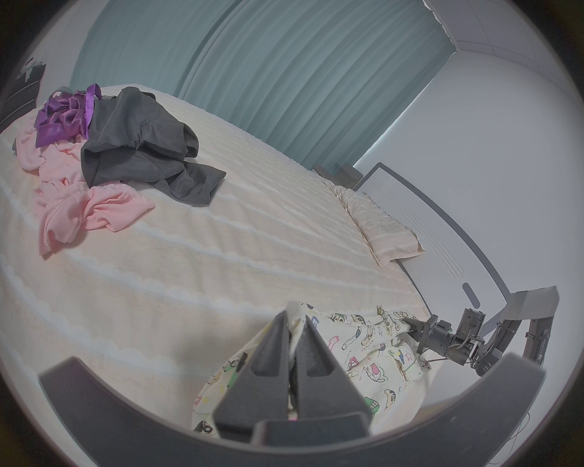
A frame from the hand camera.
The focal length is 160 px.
Of the surface at <291, 221> and the surface at <415, 207>, the camera is farther from the surface at <415, 207>.
The surface at <309, 227> appears at a camera distance of 18.3 inches.
Of the surface at <199, 165> and the surface at <428, 270>, the one farther from the camera is the surface at <428, 270>.
When the surface at <435, 242> and the surface at <356, 105> are compared by camera distance, the farther is the surface at <356, 105>.
